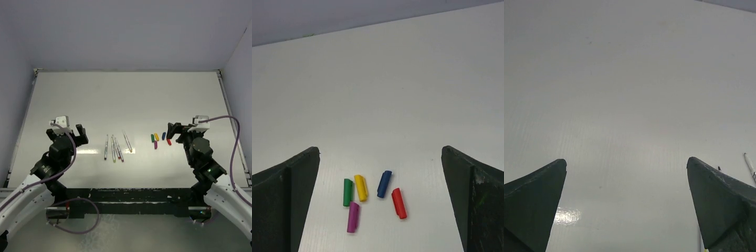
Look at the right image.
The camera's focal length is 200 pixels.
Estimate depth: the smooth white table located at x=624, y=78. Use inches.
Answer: 14.5 in.
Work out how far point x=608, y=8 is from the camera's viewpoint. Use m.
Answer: 0.448 m.
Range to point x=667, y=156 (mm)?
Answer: 313 mm.
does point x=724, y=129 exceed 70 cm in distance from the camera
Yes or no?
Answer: No.
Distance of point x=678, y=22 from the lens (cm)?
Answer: 46.1 cm.
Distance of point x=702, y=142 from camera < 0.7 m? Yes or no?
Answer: Yes.
